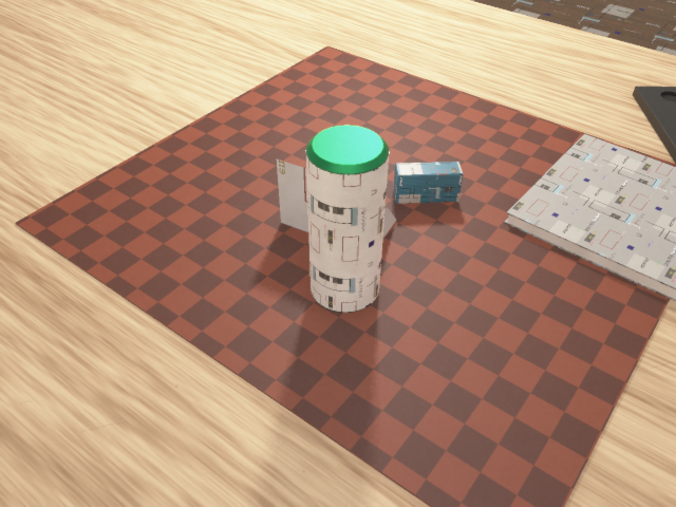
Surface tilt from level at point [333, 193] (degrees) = 90
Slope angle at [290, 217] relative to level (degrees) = 90
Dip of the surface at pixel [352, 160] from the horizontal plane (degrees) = 2
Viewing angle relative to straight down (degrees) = 47
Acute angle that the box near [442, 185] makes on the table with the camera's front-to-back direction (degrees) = 87
